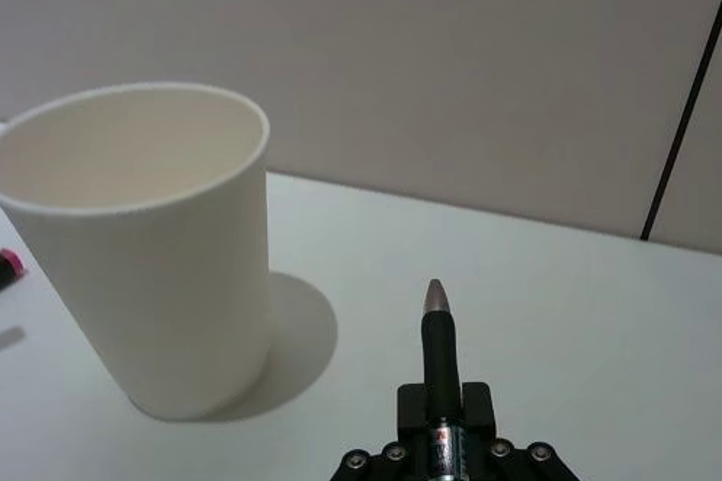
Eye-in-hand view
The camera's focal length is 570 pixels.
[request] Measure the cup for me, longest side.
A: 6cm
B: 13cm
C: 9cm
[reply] B
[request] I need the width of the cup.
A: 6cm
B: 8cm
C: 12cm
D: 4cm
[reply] B
